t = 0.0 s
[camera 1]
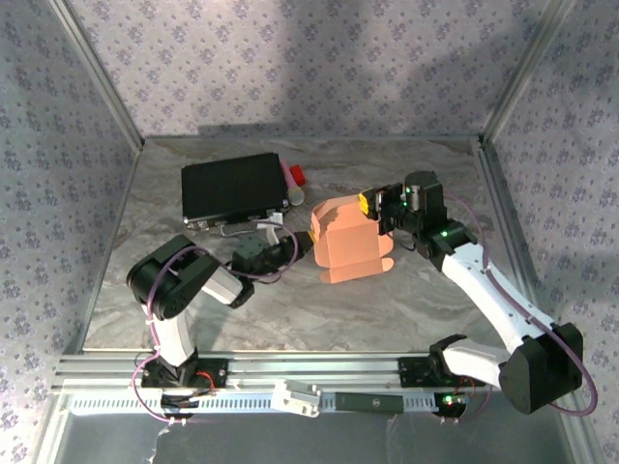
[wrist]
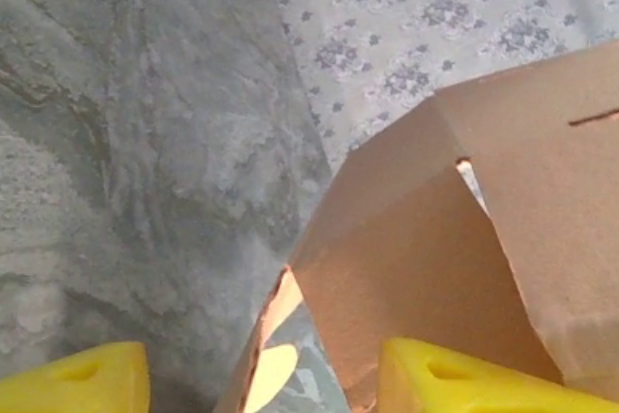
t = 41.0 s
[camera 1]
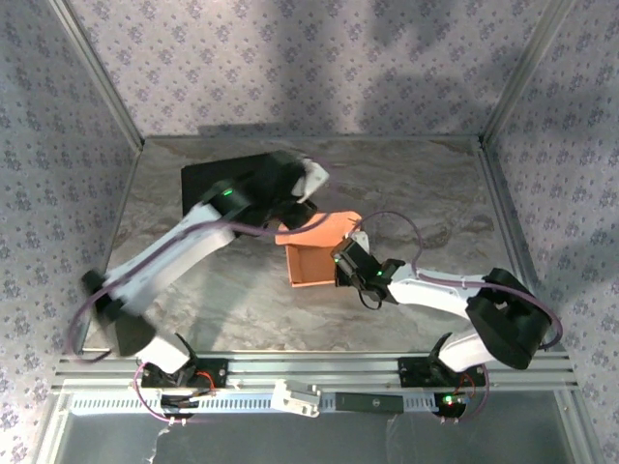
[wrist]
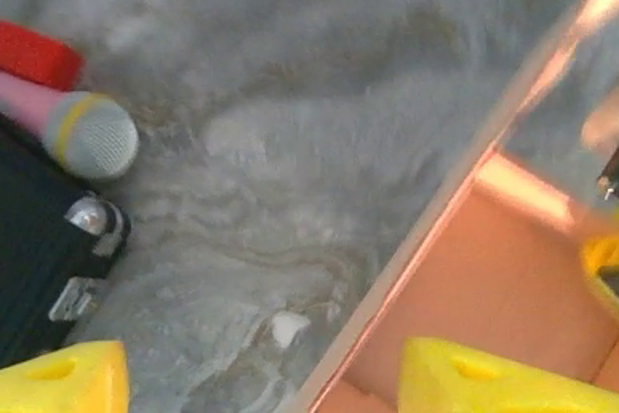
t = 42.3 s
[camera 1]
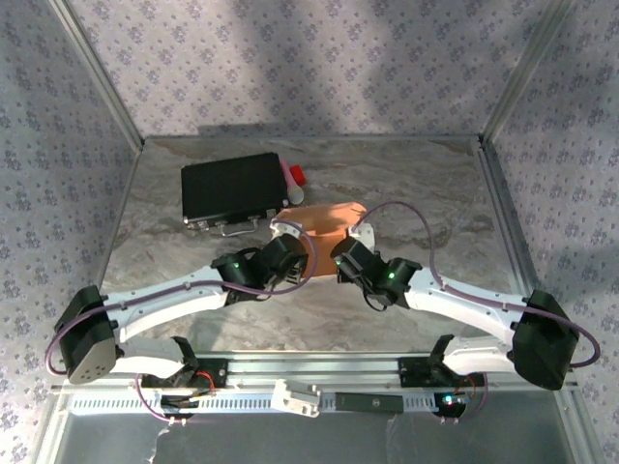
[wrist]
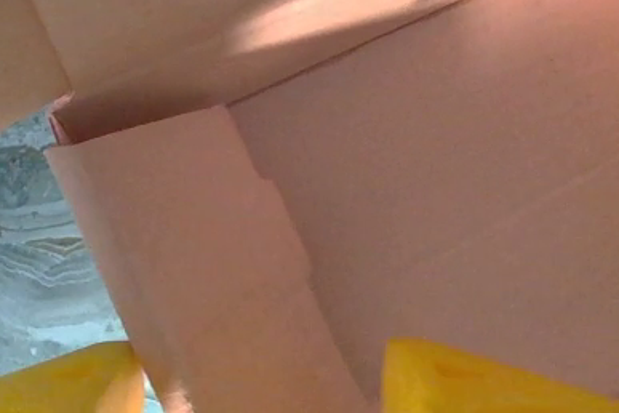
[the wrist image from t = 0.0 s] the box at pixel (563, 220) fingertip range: 0.050 metres
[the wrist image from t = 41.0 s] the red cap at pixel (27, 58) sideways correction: left 0.149 metres
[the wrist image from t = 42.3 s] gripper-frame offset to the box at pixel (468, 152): right 0.047 metres, up 0.008 metres, forward 0.058 metres
